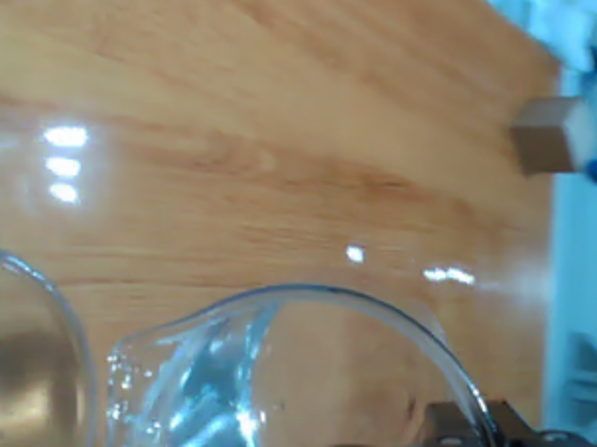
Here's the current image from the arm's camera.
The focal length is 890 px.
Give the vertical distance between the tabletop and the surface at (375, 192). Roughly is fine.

0 inches

